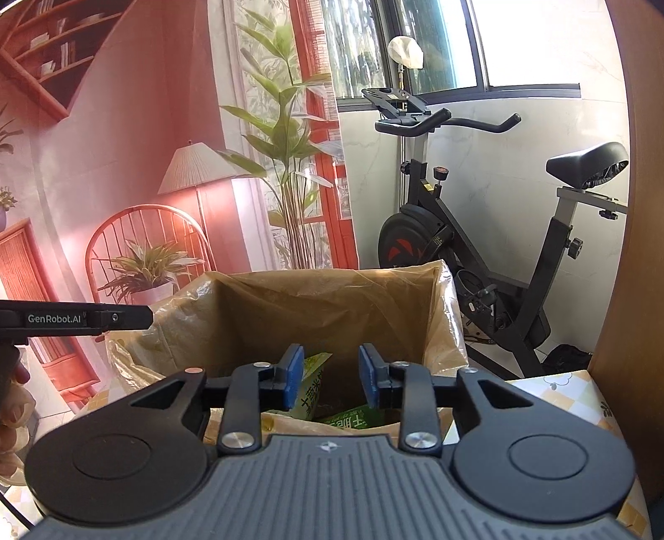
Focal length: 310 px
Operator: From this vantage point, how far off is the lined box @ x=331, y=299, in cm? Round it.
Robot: ~34 centimeters
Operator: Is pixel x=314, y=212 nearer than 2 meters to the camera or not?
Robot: Yep
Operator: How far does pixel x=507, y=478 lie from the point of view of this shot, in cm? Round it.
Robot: ~4 centimeters
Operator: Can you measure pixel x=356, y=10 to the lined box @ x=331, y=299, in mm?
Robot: ~1754 millimeters
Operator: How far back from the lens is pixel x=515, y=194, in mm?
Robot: ~989 millimeters
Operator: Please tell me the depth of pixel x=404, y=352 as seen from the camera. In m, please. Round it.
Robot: ~0.32 meters
